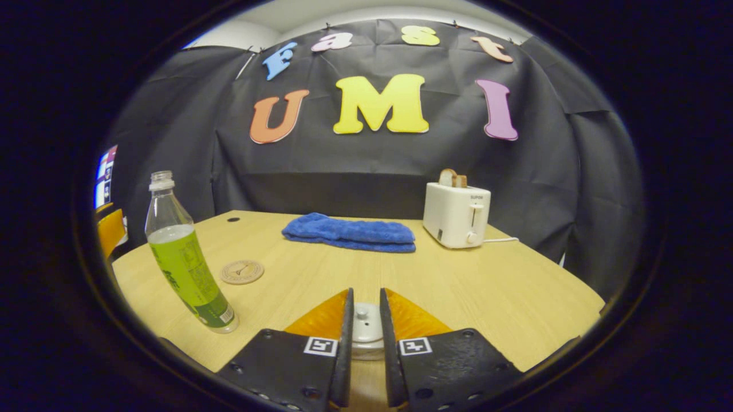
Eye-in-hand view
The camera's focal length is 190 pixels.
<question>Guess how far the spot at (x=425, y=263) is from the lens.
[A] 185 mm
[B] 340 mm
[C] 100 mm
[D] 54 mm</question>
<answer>B</answer>
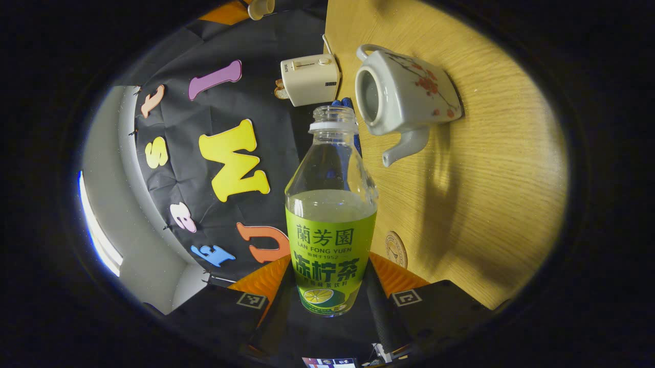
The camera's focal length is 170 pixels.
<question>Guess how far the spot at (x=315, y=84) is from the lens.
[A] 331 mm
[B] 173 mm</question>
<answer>A</answer>
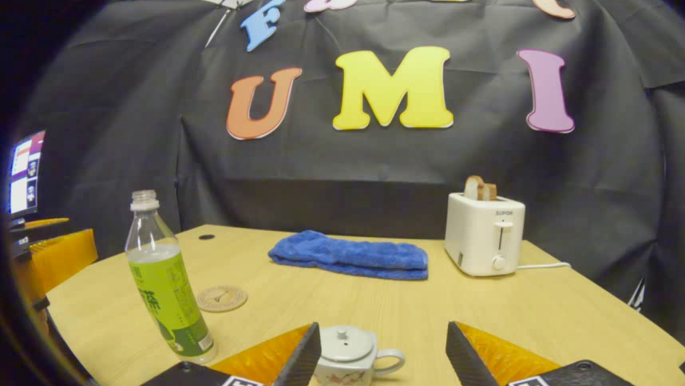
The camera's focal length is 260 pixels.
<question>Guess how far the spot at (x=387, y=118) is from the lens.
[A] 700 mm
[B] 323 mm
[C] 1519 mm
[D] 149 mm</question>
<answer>A</answer>
